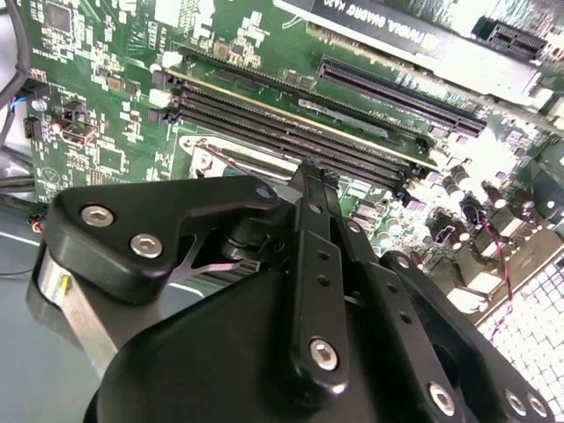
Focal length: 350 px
Input: What's the depth to the spot at (373, 322)? Use a full sentence.
Output: From where the picture was taken, the spot at (373, 322) is about 8.6 centimeters away.
Input: The spot at (278, 229) is how far from the camera? Use a full sentence.
Output: From the viewpoint of this photo, the spot at (278, 229) is 10.8 centimeters away.
Input: If you measured from the camera, would the spot at (459, 197) or the spot at (40, 222) be closer? Use a full sentence.
Output: Between the spot at (40, 222) and the spot at (459, 197), the nearer to the camera turns out to be the spot at (459, 197).
Input: Please tell me the depth of the spot at (225, 122) as seen from the camera. Use a full sentence.
Output: From where the picture was taken, the spot at (225, 122) is about 19.3 centimeters away.
Input: closer one? the spot at (327, 75) / the spot at (397, 228)
Use a full sentence.
Output: Between the spot at (327, 75) and the spot at (397, 228), the lens is nearest to the spot at (327, 75).
